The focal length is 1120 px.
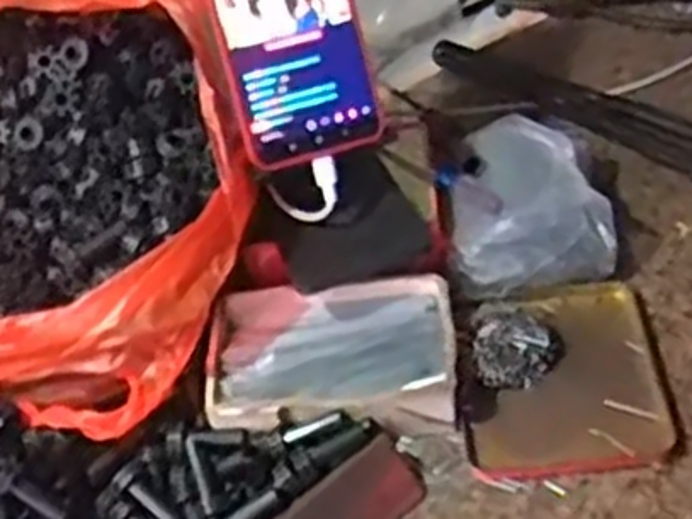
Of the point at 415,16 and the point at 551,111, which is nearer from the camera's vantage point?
the point at 551,111

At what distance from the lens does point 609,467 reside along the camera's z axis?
554mm

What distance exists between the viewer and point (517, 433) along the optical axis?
575mm

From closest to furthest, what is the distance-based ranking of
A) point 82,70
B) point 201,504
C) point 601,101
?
point 201,504, point 82,70, point 601,101

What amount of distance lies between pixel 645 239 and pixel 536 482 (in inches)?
7.25

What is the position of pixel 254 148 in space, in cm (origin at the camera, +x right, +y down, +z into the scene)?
(-4.8, -5.8, 58.5)

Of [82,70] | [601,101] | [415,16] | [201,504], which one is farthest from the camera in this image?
[415,16]

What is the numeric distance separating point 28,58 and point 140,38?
0.223 feet

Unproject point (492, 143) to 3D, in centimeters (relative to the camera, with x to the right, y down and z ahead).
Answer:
(9.0, -7.1, 68.0)

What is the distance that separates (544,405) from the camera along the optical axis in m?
0.586

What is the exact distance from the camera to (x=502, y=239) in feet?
2.040

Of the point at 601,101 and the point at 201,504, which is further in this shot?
the point at 601,101

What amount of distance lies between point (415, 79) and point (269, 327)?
0.272 m

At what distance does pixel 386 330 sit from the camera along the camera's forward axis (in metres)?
0.606

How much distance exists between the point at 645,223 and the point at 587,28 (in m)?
0.229

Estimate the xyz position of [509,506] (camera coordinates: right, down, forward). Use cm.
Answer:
(7.8, 11.8, 54.7)

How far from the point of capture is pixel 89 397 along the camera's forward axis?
0.593m

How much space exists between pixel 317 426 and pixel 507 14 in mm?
429

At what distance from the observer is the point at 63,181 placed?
627 mm

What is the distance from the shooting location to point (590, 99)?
75.2 cm

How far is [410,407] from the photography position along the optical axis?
56.6 centimetres

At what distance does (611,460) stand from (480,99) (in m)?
0.310

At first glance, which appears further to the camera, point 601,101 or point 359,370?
point 601,101
